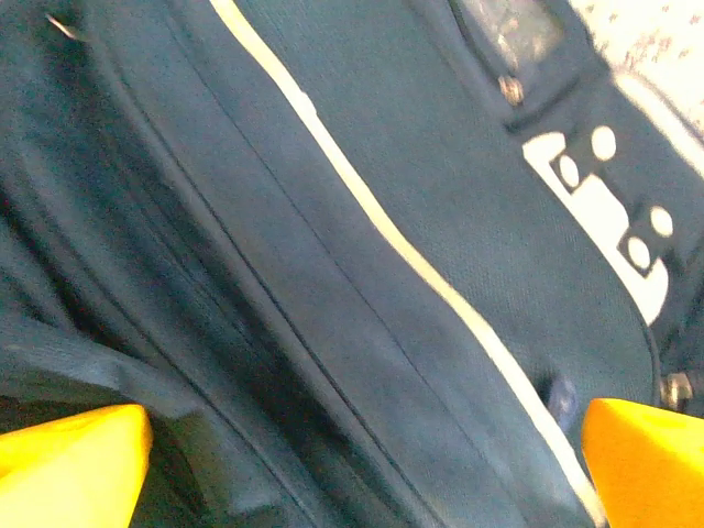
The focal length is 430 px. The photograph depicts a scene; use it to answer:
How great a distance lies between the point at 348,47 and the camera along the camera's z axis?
0.180 m

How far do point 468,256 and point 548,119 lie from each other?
142 millimetres

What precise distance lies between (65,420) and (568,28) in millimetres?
363

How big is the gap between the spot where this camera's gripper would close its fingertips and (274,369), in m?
0.031

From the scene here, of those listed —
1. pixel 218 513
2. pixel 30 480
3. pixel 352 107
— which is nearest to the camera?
pixel 30 480

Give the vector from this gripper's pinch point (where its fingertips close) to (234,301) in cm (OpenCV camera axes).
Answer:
(-3.3, -2.5, 2.0)

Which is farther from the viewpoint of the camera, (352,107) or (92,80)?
(352,107)

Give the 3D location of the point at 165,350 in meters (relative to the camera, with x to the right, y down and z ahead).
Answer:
(-0.047, 0.021, 0.105)

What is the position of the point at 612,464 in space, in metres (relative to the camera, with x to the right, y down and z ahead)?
(0.050, 0.039, 0.083)

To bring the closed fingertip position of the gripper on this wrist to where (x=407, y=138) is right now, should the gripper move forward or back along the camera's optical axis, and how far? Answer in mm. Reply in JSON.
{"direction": "forward", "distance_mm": 89}

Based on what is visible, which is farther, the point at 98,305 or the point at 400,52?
the point at 400,52

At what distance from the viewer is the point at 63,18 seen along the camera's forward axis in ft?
0.392

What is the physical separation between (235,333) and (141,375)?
0.088 ft

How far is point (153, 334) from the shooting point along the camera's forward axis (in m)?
0.104

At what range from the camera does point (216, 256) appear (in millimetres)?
113

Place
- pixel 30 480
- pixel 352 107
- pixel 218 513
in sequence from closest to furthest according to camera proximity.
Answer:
pixel 30 480, pixel 218 513, pixel 352 107

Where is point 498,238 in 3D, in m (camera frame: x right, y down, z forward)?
(0.060, -0.011, 0.183)

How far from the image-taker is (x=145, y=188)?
11.2 centimetres

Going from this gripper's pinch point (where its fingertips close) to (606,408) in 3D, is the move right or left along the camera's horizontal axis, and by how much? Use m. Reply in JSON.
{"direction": "right", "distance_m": 0.048}

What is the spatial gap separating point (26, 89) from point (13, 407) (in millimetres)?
79

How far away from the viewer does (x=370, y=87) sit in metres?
0.180

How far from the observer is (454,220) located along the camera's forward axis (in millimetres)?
176

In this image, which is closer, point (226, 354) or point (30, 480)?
point (30, 480)

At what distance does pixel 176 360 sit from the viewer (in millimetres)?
105

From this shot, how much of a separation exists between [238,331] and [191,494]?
0.127 ft

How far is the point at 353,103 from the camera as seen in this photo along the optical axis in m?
0.173

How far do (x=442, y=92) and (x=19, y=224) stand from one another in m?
0.170
